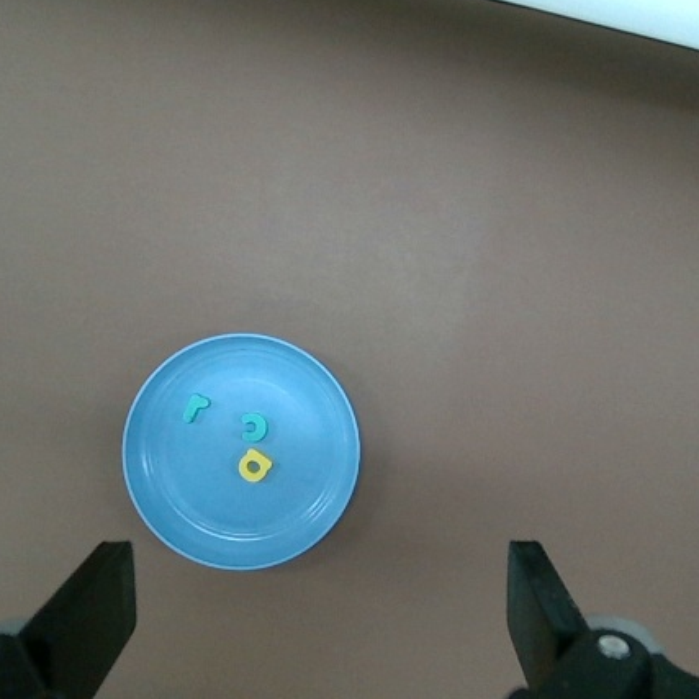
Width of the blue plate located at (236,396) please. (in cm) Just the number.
19.9

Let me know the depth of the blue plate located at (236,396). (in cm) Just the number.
55.3

